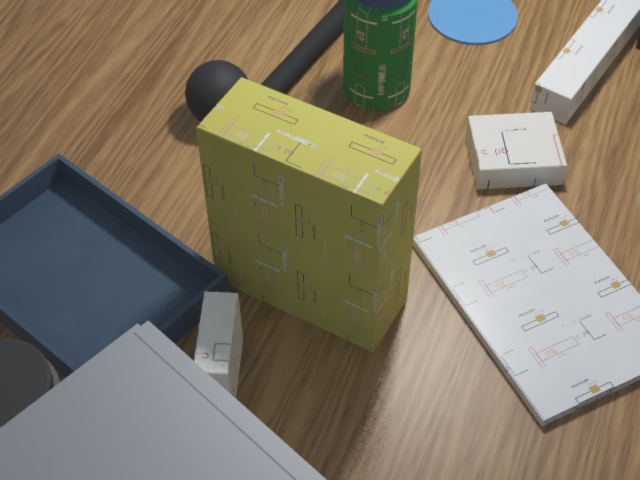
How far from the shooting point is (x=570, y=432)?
0.890 meters

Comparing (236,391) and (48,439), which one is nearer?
(48,439)

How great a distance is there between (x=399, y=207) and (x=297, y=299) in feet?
0.510

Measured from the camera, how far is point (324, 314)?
0.935 meters

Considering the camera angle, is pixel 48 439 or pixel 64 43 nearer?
pixel 48 439

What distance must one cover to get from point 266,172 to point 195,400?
9.16 inches

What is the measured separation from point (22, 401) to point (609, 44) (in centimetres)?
70.1

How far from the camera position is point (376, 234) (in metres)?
0.816

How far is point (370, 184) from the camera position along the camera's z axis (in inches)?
31.51

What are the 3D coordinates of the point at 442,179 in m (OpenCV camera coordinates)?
(0.120, -0.059, 1.065)

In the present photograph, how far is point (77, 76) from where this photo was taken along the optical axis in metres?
1.159

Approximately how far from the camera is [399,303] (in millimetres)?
955

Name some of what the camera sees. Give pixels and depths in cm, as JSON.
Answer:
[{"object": "tray", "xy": [91, 268], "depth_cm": 99.4}]

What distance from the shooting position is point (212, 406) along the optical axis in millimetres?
653

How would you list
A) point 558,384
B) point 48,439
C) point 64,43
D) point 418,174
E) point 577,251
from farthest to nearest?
point 64,43 → point 577,251 → point 558,384 → point 418,174 → point 48,439

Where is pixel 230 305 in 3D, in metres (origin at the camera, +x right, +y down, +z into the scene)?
(-0.073, 0.053, 0.885)

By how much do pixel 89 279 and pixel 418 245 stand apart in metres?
0.301

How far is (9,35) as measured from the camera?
120.1cm
